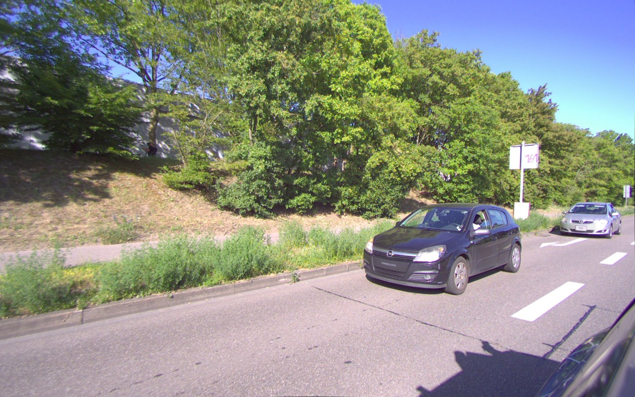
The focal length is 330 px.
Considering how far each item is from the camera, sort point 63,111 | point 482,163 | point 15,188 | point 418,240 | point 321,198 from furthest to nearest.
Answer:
point 482,163, point 321,198, point 63,111, point 15,188, point 418,240

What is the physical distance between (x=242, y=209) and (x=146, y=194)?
10.1 feet

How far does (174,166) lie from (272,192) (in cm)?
468

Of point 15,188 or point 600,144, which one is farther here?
point 600,144

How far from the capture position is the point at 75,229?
7965 millimetres

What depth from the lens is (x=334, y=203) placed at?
1406 cm

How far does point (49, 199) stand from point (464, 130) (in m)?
21.5

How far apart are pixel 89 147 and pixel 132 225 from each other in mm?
4258

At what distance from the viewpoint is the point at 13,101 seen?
10.4 metres

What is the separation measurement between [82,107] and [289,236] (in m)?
7.55

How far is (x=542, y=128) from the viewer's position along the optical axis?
31.0 metres

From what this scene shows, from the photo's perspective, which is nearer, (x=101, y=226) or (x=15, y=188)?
(x=101, y=226)

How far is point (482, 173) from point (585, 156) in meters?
28.6

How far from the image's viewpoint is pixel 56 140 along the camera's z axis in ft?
39.2

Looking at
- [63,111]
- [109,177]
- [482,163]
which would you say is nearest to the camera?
[63,111]

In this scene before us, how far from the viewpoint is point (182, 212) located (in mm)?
10338

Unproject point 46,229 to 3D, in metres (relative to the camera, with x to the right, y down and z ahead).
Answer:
(-6.22, 0.78, 7.66)

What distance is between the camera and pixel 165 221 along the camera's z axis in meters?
9.49

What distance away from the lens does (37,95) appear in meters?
9.35

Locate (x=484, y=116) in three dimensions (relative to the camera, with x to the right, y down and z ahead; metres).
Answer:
(10.34, -4.56, 19.83)

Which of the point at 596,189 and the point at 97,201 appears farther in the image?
the point at 596,189

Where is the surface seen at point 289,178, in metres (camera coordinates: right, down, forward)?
(-0.86, -0.57, 11.93)

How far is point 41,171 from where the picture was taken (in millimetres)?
9866
